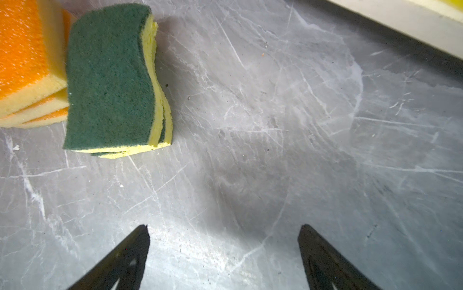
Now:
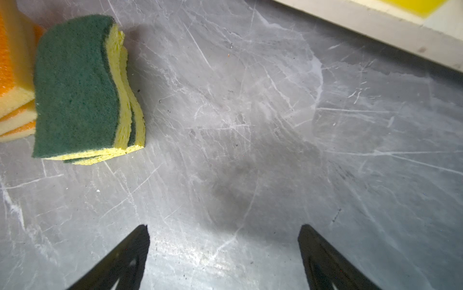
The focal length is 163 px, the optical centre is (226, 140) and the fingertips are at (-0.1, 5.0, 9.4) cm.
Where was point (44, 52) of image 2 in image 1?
[78, 40]
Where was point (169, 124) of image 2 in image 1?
[197, 122]
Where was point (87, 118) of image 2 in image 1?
[123, 112]
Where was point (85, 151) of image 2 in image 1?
[118, 146]
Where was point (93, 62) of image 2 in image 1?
[130, 53]
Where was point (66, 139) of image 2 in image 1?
[100, 133]
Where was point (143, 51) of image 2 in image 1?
[173, 44]
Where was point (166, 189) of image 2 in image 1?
[192, 190]
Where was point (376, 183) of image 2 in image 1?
[416, 200]
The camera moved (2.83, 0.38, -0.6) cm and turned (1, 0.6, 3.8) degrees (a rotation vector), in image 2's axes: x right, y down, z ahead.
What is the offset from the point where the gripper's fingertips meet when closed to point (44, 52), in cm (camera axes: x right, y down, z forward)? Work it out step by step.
Match in image 1: (78, 40)
Lens distortion: small
Without the rotation = (78, 40) rotated by (-1, -0.6, -3.8) degrees = (70, 53)
Parallax in x = 70 − 44 = 26 px
Pixels from centre = 70 − 226 = -156 px
Depth = (focal length × move right − pixels from centre × move ahead) ÷ parallax = (163 × 2.83 − (-156) × (-0.6)) ÷ 26 = (461.29 − 93.6) ÷ 26 = 367.69 ÷ 26 = 14.1 cm
Right of the camera ≈ -15.8 cm
Down from the camera ≈ -7.1 cm
Offset = (right, down, depth) − fingertips = (-15.8, -7.1, 14.1) − (-0.1, 5.0, 9.4) = (-15.7, -12.1, 4.7) cm
Between the fingers? no
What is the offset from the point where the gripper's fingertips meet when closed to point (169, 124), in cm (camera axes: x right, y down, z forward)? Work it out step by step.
Match in image 1: (197, 122)
Lens distortion: small
Without the rotation = (197, 122) rotated by (-1, -0.6, -3.8) degrees = (194, 127)
Parallax in x = 194 − 169 = 25 px
Pixels from centre = 194 − 226 = -32 px
Depth = (focal length × move right − pixels from centre × move ahead) ÷ parallax = (163 × 2.83 − (-32) × (-0.6)) ÷ 25 = (461.29 − 19.2) ÷ 25 = 442.09 ÷ 25 = 17.7 cm
Right of the camera = (x − centre x) × depth ÷ focal length = (169 − 226) × 17.7 ÷ 163 = -6.2 cm
Down from the camera = (y − centre y) × depth ÷ focal length = (124 − 140) × 17.7 ÷ 163 = -1.7 cm
Offset = (right, down, depth) − fingertips = (-6.2, -1.7, 17.7) − (-0.1, 5.0, 9.4) = (-6.1, -6.7, 8.3) cm
Between the fingers? no
